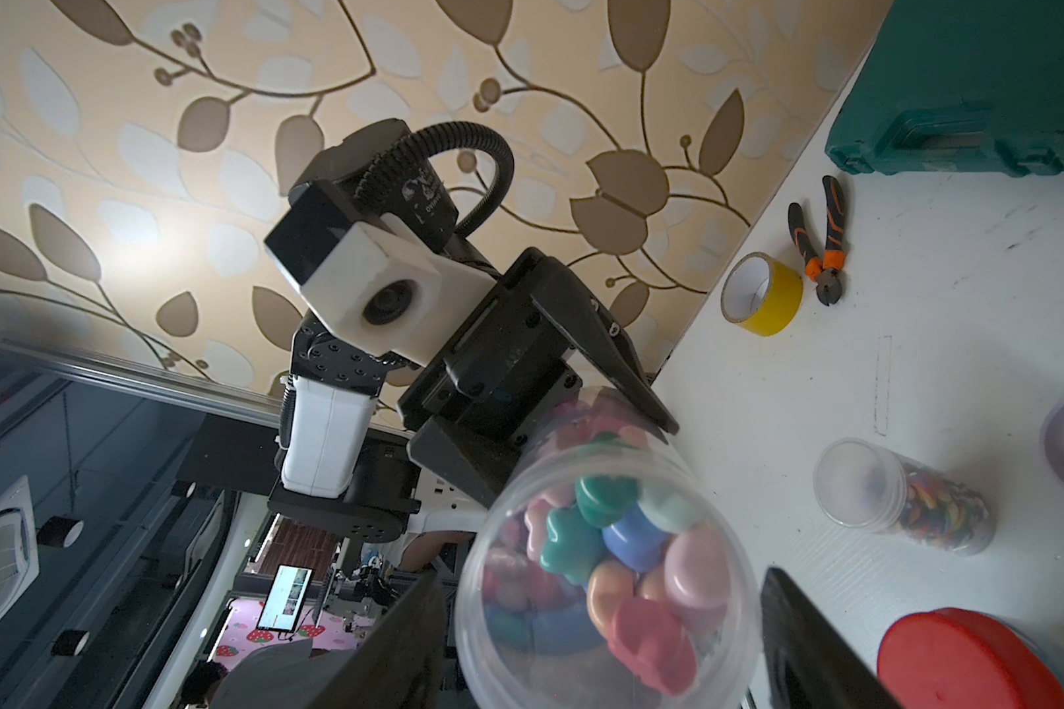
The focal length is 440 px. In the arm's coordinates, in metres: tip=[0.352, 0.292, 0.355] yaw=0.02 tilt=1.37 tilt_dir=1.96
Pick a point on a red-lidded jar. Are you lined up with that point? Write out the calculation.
Red-lidded jar: at (999, 686)
Where the gripper would land if lowered vertically: (616, 603)
Gap right in the picture ≈ -0.026 m (as if seen from straight overhead; perspective puts the point's pixel right of the landing spot)
Gap up in the picture ≈ -0.003 m
Picture right, in the arm's axes = (cos(yaw), sin(yaw)) = (cos(0.02), sin(0.02)) = (1.000, 0.020)
Picture up, in the arm's axes = (-sin(yaw), cos(yaw)) = (-0.020, 1.000)
Move = gap right × picture right + gap up × picture up = -0.026 × (1.000, 0.020) + (-0.003) × (-0.020, 1.000) = (-0.026, -0.004) m
New position = tip + move = (0.352, 0.292) + (-0.026, -0.004) = (0.326, 0.288) m
Distance to move = √((-0.026)² + (-0.004)²) = 0.026 m
Lined up (within 0.02 m)? 0.026 ≥ 0.02, so no
